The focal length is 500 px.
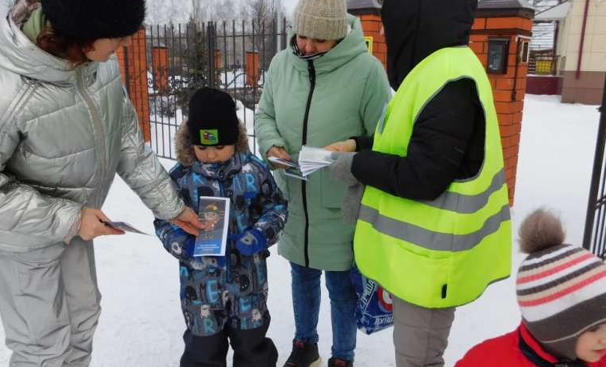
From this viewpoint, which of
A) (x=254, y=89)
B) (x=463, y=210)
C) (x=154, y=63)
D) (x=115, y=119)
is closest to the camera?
(x=463, y=210)

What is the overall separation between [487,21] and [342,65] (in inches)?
86.7

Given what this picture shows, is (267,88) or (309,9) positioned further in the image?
(267,88)

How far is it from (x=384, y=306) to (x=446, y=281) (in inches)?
25.7

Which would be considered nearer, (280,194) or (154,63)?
(280,194)

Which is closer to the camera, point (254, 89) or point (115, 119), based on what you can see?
point (115, 119)

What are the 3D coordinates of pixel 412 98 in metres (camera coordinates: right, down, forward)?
(0.34, -0.26, 1.56)

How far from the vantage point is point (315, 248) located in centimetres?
236

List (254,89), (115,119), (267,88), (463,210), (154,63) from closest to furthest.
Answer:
(463,210), (115,119), (267,88), (254,89), (154,63)

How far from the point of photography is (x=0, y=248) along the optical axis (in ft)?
5.78

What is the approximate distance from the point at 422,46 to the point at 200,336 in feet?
4.83

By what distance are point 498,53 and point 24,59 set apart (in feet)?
11.1

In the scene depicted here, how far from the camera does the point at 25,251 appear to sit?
5.82 ft

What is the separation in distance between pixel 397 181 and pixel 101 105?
3.65 feet

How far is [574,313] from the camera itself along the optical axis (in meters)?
1.24

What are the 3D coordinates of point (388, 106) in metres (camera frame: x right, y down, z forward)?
(0.29, -0.26, 1.73)

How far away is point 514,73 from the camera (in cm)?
394

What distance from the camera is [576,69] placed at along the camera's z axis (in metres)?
15.0

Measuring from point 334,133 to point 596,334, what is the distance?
1.30m

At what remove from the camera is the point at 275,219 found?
2130mm

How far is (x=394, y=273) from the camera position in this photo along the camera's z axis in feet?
5.45

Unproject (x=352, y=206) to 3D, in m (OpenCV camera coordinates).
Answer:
(0.18, 0.09, 1.86)

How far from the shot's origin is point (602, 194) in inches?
139
